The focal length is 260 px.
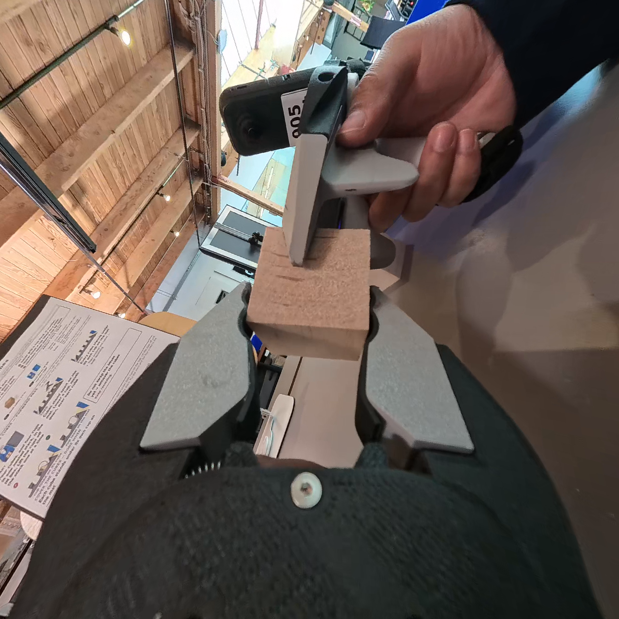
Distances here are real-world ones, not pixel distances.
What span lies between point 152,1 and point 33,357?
4.83 m

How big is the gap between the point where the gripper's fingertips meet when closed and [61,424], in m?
0.49

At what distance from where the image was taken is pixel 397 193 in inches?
6.50

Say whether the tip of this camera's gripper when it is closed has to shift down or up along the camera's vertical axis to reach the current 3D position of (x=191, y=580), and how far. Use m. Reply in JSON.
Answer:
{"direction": "down", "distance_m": 0.056}

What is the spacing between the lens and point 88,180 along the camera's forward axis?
3.33m

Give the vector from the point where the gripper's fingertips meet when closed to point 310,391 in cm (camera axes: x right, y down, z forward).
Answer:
(0.3, 14.4, 25.5)

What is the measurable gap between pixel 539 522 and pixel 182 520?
66mm

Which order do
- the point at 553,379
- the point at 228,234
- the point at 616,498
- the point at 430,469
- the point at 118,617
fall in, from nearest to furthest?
the point at 118,617 → the point at 430,469 → the point at 616,498 → the point at 553,379 → the point at 228,234

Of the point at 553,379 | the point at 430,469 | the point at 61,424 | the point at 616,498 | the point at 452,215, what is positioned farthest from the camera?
the point at 61,424

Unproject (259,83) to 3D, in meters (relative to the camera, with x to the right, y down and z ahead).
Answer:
(-0.036, -0.165, 0.190)

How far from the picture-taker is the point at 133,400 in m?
0.07

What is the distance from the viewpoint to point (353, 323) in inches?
3.98

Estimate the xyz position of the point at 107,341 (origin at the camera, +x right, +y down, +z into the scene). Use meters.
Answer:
(-0.356, 0.057, 0.458)

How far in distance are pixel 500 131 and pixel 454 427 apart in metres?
0.18

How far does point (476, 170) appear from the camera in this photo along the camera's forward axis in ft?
0.50

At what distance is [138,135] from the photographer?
3838 mm

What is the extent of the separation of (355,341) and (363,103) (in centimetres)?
12.4

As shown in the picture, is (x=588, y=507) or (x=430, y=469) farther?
(x=588, y=507)

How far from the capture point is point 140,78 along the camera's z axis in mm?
3332

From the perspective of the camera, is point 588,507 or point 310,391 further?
point 310,391

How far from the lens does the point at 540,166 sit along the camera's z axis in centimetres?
17.0

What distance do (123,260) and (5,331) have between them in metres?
2.11

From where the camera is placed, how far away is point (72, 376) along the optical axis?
0.43 metres

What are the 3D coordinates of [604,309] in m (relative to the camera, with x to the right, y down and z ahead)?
(0.122, 0.000, 0.108)

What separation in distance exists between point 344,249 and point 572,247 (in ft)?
0.39

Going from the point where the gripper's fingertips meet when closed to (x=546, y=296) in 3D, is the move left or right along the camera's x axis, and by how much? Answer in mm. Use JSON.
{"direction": "right", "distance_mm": 121}

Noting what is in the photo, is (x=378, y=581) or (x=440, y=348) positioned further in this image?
(x=440, y=348)
